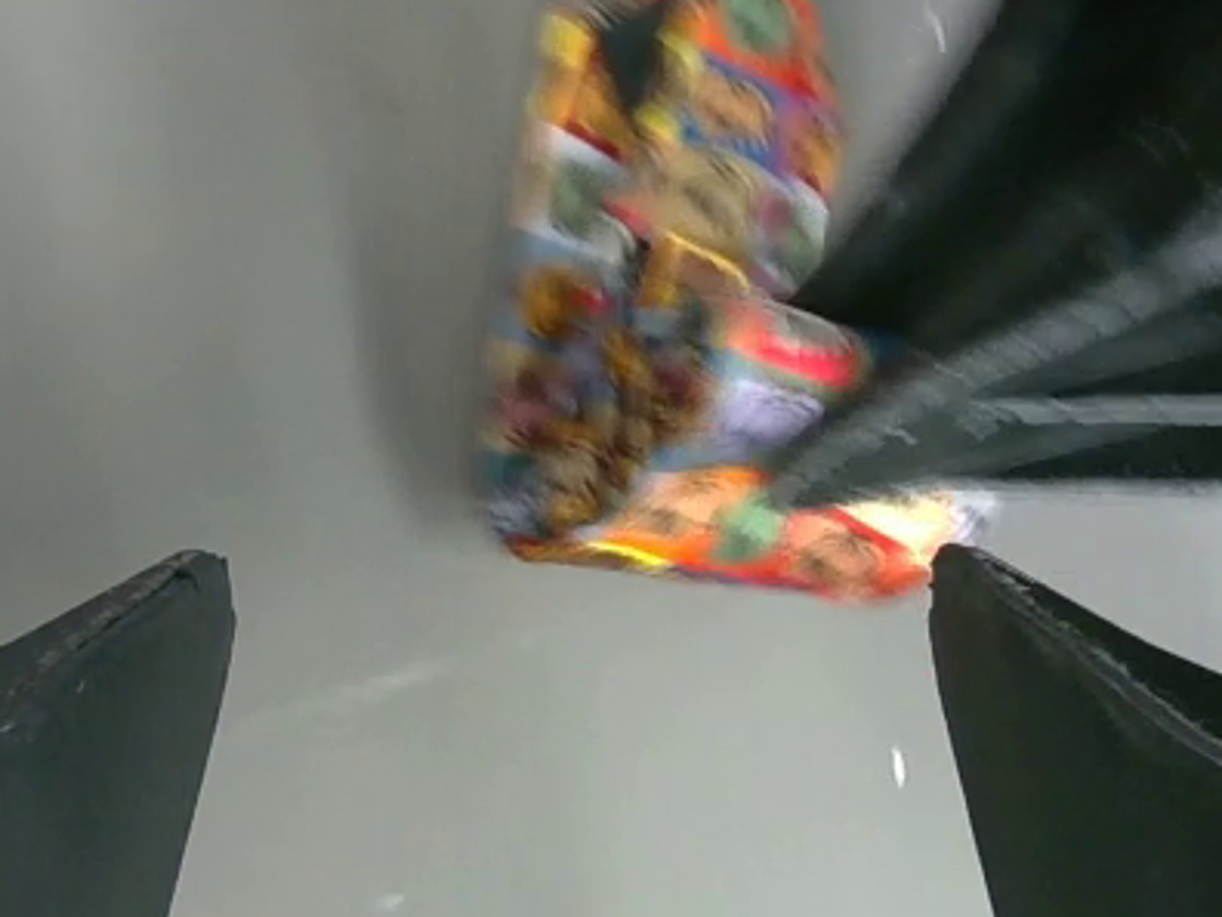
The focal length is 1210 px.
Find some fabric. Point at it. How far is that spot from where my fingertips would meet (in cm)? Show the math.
Where the fingertips would meet: at (576, 580), depth ≈ 14.9 cm
Fabric: at (652, 362), depth ≈ 20.4 cm
Ahead = object depth − fingertip depth = 20.4 − 14.9 = 5.5 cm
Right of the fingertips ≈ 1.3 cm
Down from the fingertips ≈ -3.0 cm
Distance = √(ahead² + right² + down²) = √(5.5² + 1.3² + (-3.0)²) = 6.4 cm
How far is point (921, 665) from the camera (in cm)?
31.1
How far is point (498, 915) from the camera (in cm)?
24.0
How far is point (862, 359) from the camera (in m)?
0.195
